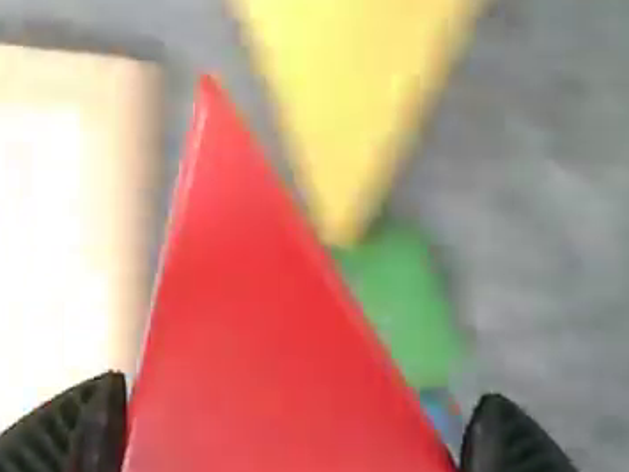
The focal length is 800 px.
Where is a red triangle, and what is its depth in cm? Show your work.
Pixel: (286, 446)
Edge pixels: (141, 366), (431, 429)
Size in the image = √((431 - 141)² + (429 - 366)²) = 297 px
Physical size ≈ 4.1 cm
Distance = focal length × physical size / size in the image = 800 × 4.1 / 297 = 11.0 cm
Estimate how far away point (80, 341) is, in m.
0.20
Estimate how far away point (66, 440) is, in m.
0.11
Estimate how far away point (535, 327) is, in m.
0.20
